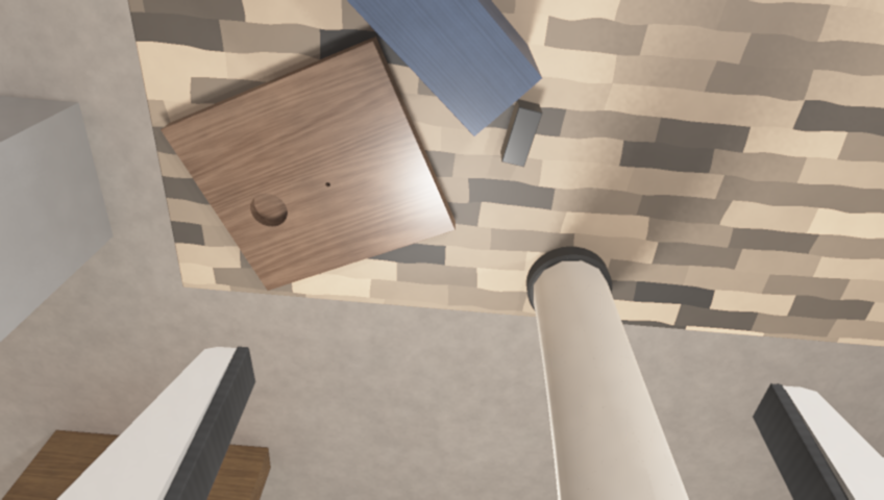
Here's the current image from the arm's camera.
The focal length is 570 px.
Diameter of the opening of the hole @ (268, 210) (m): 0.038
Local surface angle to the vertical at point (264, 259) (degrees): 90
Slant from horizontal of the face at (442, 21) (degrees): 0
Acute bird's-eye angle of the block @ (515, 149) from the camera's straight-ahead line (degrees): 10
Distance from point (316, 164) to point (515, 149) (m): 0.189
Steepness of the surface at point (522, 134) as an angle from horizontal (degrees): 0
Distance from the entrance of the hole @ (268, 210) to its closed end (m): 0.013
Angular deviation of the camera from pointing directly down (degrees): 31
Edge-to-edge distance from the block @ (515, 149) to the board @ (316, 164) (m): 0.068
